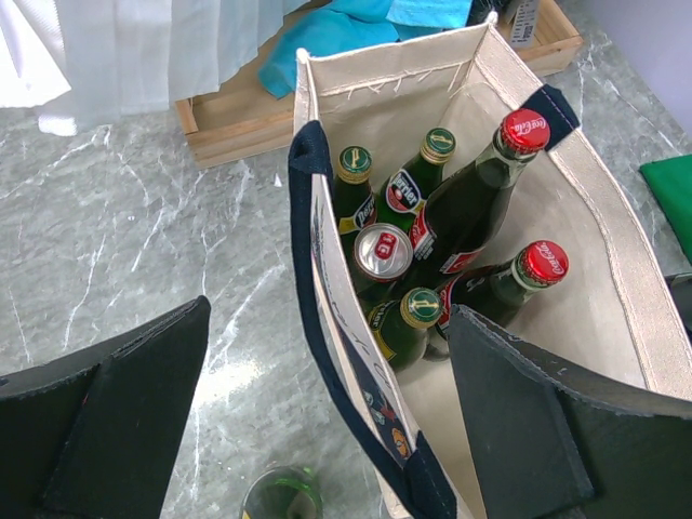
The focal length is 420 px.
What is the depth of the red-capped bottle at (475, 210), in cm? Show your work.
True span ~ 5.5 cm
Opposite edges: (443, 182), (497, 230)
Span in pixels = sqrt((497 - 443)**2 + (230 - 182)**2) = 72 px
Depth = focal length * true span / span in pixels = 420 * 5.5 / 72 = 32.1 cm
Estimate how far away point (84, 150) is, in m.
0.519
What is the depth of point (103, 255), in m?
0.475
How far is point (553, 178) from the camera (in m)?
0.303
